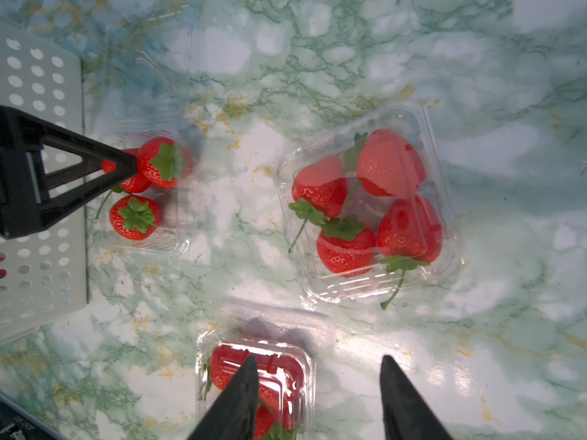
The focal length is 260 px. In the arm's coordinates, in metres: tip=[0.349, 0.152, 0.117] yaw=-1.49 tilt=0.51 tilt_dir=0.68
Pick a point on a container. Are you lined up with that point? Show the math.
Container: at (370, 166)
Spot straight below the gripper: (354, 288)
Error right in the picture ≈ 0.014 m
Error up in the picture ≈ 0.081 m
Picture right, in the arm's axes = (cos(yaw), sin(yaw)) = (cos(-1.49), sin(-1.49)) = (0.081, -0.997)
Picture up, in the arm's axes = (-sin(yaw), cos(yaw)) = (0.997, 0.081)
Move = error right × picture right + error up × picture up = 0.014 × (0.081, -0.997) + 0.081 × (0.997, 0.081) = (0.082, -0.007) m
Goal = tip + move = (0.349, 0.152) + (0.082, -0.007) = (0.431, 0.145) m
Length of the move = √(0.082² + (-0.007)²) = 0.082 m
Lined up (within 0.02 m)? 0.082 ≥ 0.02, so no
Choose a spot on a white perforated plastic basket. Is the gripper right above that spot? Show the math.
White perforated plastic basket: at (41, 293)
Spot straight below the gripper: (354, 288)
Error right in the picture ≈ -0.303 m
Error up in the picture ≈ -0.023 m
Picture right, in the arm's axes = (cos(yaw), sin(yaw)) = (cos(-1.49), sin(-1.49)) = (0.081, -0.997)
Picture up, in the arm's axes = (-sin(yaw), cos(yaw)) = (0.997, 0.081)
Move = error right × picture right + error up × picture up = -0.303 × (0.081, -0.997) + (-0.023) × (0.997, 0.081) = (-0.047, 0.300) m
Goal = tip + move = (0.349, 0.152) + (-0.047, 0.300) = (0.302, 0.452) m
Length of the move = √((-0.047)² + 0.300²) = 0.304 m
Lined up (within 0.02 m)? 0.304 ≥ 0.02, so no
